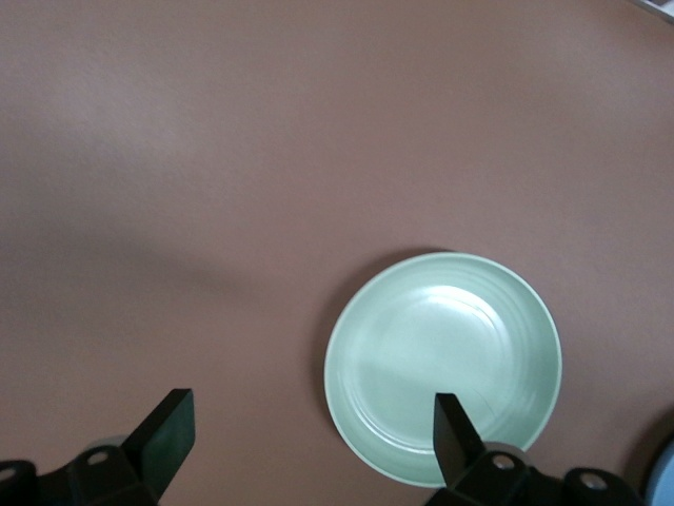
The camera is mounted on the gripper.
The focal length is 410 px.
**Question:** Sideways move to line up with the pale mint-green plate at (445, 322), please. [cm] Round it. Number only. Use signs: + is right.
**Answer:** +10

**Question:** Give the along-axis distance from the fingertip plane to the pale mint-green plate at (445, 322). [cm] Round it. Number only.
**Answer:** 18

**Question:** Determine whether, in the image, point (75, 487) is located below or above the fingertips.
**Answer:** below

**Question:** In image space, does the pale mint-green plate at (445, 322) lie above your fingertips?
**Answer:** yes

